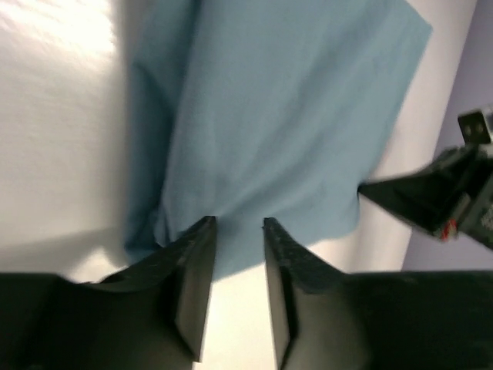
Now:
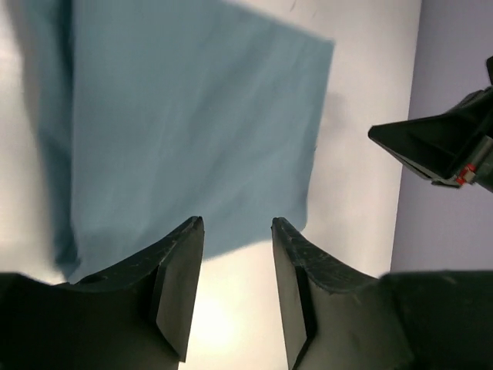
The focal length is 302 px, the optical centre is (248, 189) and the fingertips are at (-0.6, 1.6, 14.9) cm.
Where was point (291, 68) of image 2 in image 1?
[392, 48]
